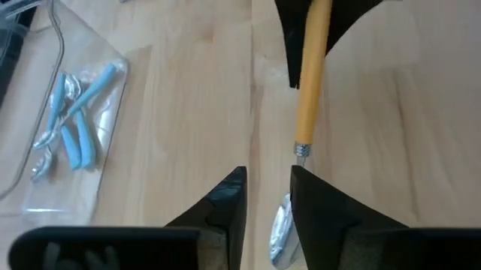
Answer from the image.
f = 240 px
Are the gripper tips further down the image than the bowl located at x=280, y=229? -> no
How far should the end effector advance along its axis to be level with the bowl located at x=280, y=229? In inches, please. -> 2.3 inches
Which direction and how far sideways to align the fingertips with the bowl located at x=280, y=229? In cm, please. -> right by 2.0 centimeters
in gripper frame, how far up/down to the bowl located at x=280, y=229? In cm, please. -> down by 7.8 centimeters
